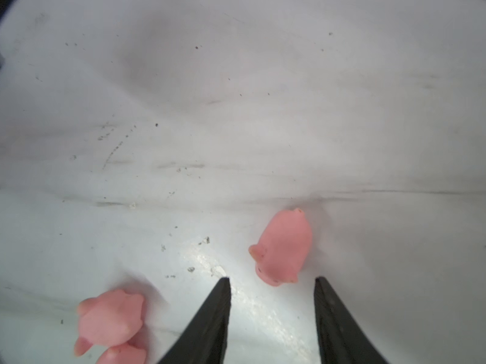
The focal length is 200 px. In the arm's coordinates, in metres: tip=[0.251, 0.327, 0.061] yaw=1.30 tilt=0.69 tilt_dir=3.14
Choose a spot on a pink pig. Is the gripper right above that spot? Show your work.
Pink pig: at (111, 321)
Where the gripper would land: (281, 276)
Gap right in the picture ~ -0.117 m
Gap up in the picture ~ -0.035 m
Picture right, in the arm's axes = (cos(yaw), sin(yaw)) = (cos(1.30), sin(1.30)) = (0.267, 0.964)
Picture up, in the arm's axes = (-sin(yaw), cos(yaw)) = (-0.964, 0.267)
Move = gap right * picture right + gap up * picture up = -0.117 * (0.267, 0.964) + (-0.035) * (-0.964, 0.267) = (0.003, -0.122) m
Goal = tip + move = (0.251, 0.327) + (0.003, -0.122) = (0.254, 0.205) m
Distance to move = sqrt(0.003**2 + (-0.122)**2) = 0.122 m
Lined up (within 0.02 m)? 0.122 >= 0.02, so no
